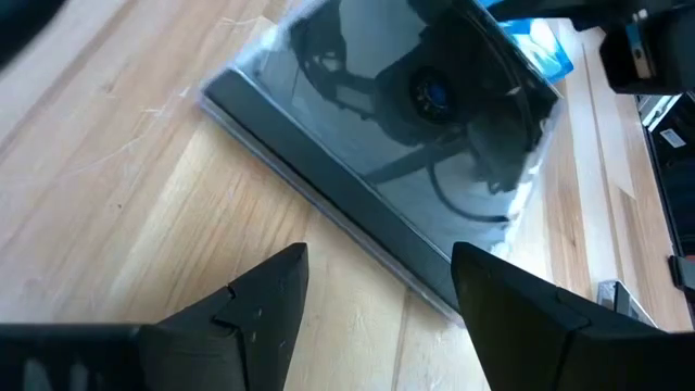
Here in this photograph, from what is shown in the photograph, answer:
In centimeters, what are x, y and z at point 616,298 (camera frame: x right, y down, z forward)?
(15.3, 5.7, 19.9)

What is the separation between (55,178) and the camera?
0.285 feet

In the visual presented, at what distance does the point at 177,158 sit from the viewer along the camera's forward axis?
0.10 m

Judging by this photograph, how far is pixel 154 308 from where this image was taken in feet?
0.29

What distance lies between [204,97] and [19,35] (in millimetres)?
46

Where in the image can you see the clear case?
(402, 121)

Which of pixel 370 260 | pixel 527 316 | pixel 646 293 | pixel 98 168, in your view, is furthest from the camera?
pixel 646 293

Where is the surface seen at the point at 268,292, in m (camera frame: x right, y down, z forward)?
(-0.017, 0.020, 0.074)

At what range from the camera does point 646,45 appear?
0.652 feet

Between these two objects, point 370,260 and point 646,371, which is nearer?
point 646,371

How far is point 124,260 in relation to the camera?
0.293 ft

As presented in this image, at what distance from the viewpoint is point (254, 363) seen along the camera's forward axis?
65 millimetres

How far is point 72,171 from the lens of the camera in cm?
8.9

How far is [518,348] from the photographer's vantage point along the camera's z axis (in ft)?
0.23

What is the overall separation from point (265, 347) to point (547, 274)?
163 mm

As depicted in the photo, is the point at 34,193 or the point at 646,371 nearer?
the point at 646,371

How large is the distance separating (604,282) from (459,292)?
168 mm

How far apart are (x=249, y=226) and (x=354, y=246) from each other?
3.8cm
